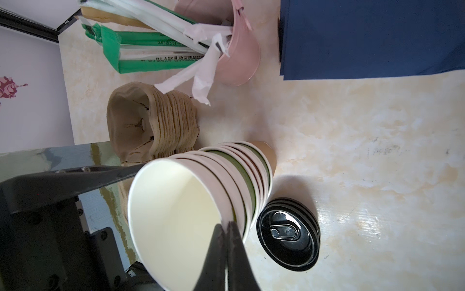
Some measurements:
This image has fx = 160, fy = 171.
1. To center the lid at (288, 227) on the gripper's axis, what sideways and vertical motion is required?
9.5cm right and 14.1cm down
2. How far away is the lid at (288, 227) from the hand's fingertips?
20.2cm
